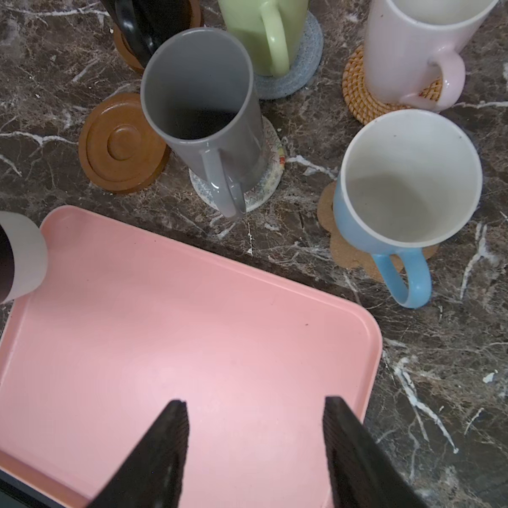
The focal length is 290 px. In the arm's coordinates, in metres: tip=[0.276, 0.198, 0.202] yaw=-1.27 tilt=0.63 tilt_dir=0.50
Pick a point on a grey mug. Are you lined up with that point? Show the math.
Grey mug: pixel (198, 94)
Where the gripper would land if lowered straight down: (285, 338)
Error right in the picture ≈ -0.071 m
Error up in the picture ≈ 0.203 m
Picture right, in the arm's axes = (cos(yaw), sin(yaw)) = (cos(-1.27), sin(-1.27)) = (0.296, -0.955)
Picture up, in the arm's axes = (-sin(yaw), cos(yaw)) = (0.955, 0.296)
Move = error right * picture right + error up * picture up = -0.071 * (0.296, -0.955) + 0.203 * (0.955, 0.296) = (0.173, 0.128) m
Goal = tip + move = (0.276, 0.198) + (0.173, 0.128) = (0.449, 0.326) m
Length of the move = sqrt(0.173^2 + 0.128^2) = 0.215 m
Lined up (within 0.02 m)? 0.215 >= 0.02, so no
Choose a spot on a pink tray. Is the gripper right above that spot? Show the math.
Pink tray: pixel (147, 321)
Where the gripper would land if lowered straight down: (285, 338)
Error right in the picture ≈ -0.146 m
Error up in the picture ≈ 0.013 m
Picture right, in the arm's axes = (cos(yaw), sin(yaw)) = (cos(-1.27), sin(-1.27)) = (0.296, -0.955)
Picture up, in the arm's axes = (-sin(yaw), cos(yaw)) = (0.955, 0.296)
Move = error right * picture right + error up * picture up = -0.146 * (0.296, -0.955) + 0.013 * (0.955, 0.296) = (-0.031, 0.143) m
Goal = tip + move = (0.276, 0.198) + (-0.031, 0.143) = (0.245, 0.341) m
Length of the move = sqrt((-0.031)^2 + 0.143^2) = 0.146 m
Lined up (within 0.02 m)? 0.146 >= 0.02, so no
